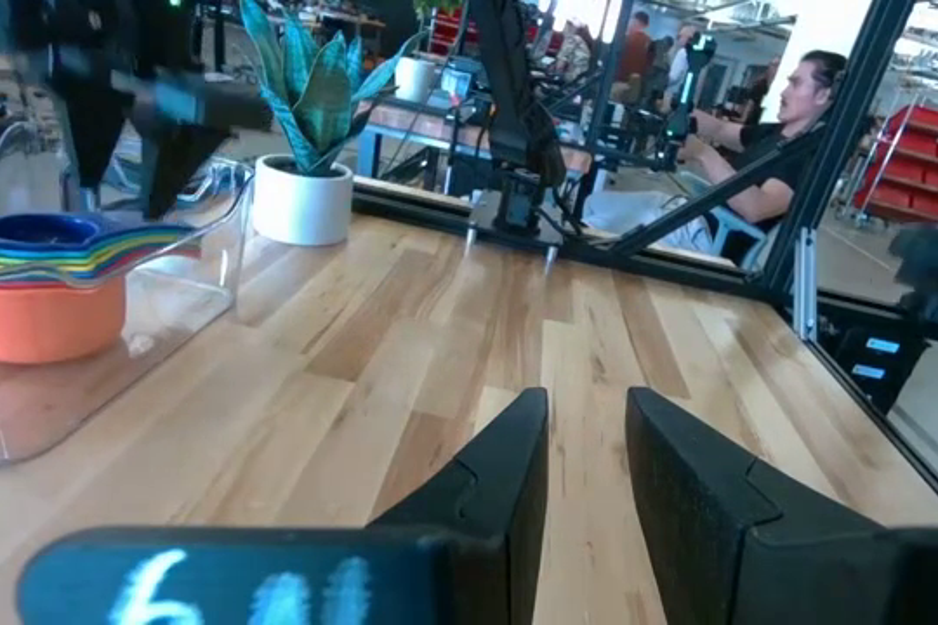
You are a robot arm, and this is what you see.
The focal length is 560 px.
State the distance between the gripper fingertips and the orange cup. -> Approx. 0.367 m.
